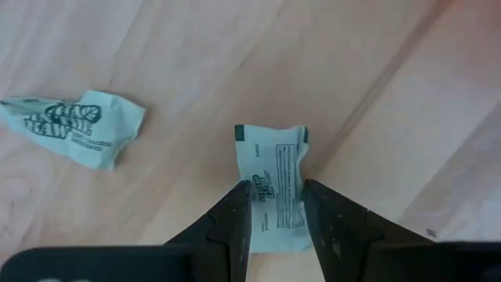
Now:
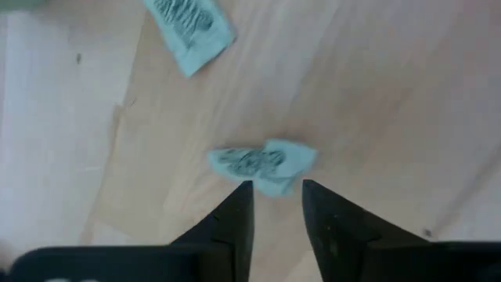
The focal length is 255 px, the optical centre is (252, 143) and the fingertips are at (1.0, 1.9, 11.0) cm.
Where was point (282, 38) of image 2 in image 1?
out of view
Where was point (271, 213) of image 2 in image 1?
[90, 190]
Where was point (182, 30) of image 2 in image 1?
out of view
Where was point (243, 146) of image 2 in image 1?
[50, 97]
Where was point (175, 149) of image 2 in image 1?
out of view
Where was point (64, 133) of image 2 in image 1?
out of view
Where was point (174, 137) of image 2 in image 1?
out of view
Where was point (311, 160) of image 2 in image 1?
[141, 120]
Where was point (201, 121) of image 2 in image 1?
out of view
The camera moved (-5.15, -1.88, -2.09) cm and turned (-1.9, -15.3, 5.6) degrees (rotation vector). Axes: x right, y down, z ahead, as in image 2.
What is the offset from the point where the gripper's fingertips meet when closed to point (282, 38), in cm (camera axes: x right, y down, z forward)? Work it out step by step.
Same point in image 1: out of view, so can't triangulate
Depth ≈ 12.8 cm
Right of the camera = (x − centre x) × depth / focal length = (282 − 252) × 12.8 / 255 = 1.5 cm
Down from the camera = (y − centre y) × depth / focal length = (38 − 143) × 12.8 / 255 = -5.3 cm
From the fingertips = (right, down, depth) − fingertips = (1.5, -5.3, 12.8) − (1.0, 1.9, 11.0) = (0.5, -7.2, 1.8) cm
Between the fingers? no
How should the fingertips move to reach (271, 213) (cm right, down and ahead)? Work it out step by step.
Same point in image 1: (90, 190)
Lens distortion: small
Corrected for the turn = (90, 190) rotated by (1.9, 15.3, -5.6) degrees = (178, 187)
Parallax in x = 178 − 271 = -93 px
Pixels from centre = 178 − 252 = -74 px
Depth = (focal length × move right − pixels from centre × move ahead) / parallax = (255 × (-5.15) − (-74) × (-2.09)) / (-93) = (-1313.25 − 154.66) / (-93) = -1467.91 / (-93) = 15.8 cm
Right of the camera = (x − centre x) × depth / focal length = (271 − 252) × 15.8 / 255 = 1.2 cm
Down from the camera = (y − centre y) × depth / focal length = (213 − 143) × 15.8 / 255 = 4.3 cm
From the fingertips = (right, down, depth) − fingertips = (1.2, 4.3, 15.8) − (1.0, 1.9, 11.0) = (0.2, 2.4, 4.8) cm
Between the fingers? no
